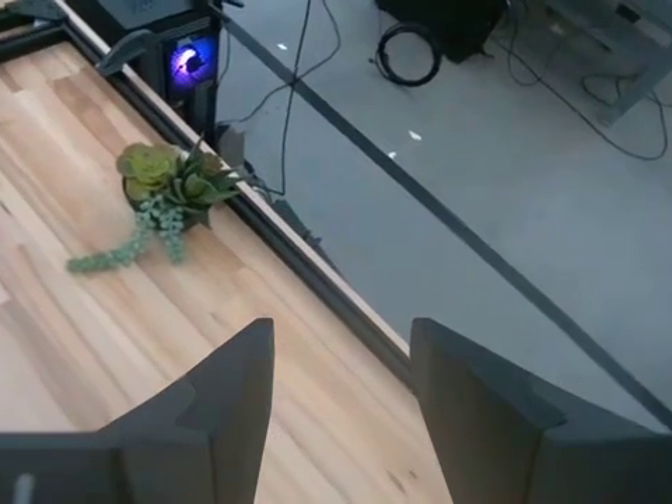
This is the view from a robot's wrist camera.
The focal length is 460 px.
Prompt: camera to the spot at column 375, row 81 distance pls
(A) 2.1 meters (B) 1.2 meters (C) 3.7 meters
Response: (A) 2.1 meters

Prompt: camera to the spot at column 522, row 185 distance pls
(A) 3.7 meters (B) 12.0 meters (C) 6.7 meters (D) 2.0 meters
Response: (D) 2.0 meters

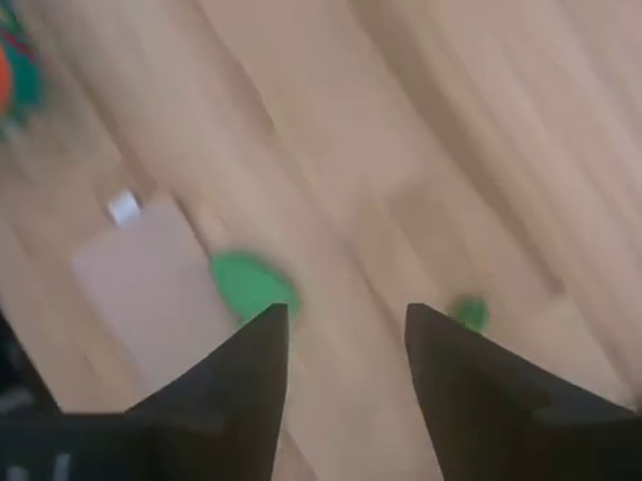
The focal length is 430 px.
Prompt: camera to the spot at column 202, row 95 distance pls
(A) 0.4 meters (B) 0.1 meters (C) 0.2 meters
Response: (A) 0.4 meters

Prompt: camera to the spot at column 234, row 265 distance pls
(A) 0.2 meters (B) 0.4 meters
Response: (B) 0.4 meters

